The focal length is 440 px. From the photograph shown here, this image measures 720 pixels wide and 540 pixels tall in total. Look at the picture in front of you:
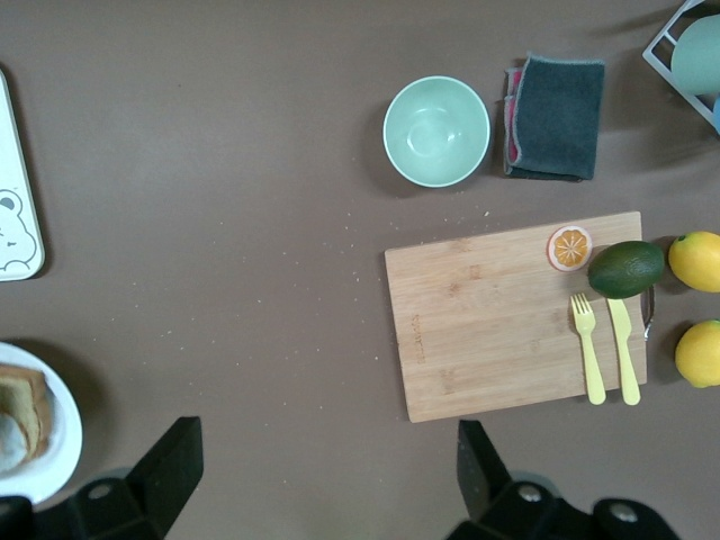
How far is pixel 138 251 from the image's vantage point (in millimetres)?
552

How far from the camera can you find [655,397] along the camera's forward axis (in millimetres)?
603

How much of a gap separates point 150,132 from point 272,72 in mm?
166

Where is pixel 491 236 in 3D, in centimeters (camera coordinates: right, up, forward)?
(16.0, 4.4, 54.4)

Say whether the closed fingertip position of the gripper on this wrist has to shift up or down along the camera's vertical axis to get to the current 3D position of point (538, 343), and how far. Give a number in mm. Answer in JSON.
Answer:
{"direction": "down", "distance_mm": 35}

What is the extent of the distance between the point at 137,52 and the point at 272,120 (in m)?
0.176

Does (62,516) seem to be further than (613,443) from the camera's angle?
No

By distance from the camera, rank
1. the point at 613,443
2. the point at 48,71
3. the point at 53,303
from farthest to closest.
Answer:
1. the point at 613,443
2. the point at 53,303
3. the point at 48,71

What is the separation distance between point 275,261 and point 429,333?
8.62 inches

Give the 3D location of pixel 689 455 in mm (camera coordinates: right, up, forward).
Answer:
(469, -263, 619)

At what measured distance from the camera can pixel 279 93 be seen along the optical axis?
52.3 cm

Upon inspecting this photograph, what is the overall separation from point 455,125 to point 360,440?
0.432 meters

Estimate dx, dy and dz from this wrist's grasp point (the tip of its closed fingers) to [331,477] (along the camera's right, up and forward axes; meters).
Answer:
(-0.034, -0.231, 0.449)

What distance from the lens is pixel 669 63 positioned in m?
0.521

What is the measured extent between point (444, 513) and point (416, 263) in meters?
0.372

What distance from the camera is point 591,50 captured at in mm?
523

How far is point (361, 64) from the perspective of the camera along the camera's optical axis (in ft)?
1.706

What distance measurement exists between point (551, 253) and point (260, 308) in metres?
0.379

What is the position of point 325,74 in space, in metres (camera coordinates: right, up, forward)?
(-0.045, 0.237, 0.521)

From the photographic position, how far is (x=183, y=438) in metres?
0.134

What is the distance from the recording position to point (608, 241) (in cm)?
54.7

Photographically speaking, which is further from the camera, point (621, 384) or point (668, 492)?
point (668, 492)

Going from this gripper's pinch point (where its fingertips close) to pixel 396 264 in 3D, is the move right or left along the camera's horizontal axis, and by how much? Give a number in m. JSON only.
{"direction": "right", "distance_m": 0.053}

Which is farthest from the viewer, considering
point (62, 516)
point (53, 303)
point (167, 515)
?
point (53, 303)

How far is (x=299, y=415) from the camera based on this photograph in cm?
59.6

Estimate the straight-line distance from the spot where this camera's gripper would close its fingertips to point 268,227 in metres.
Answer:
0.418
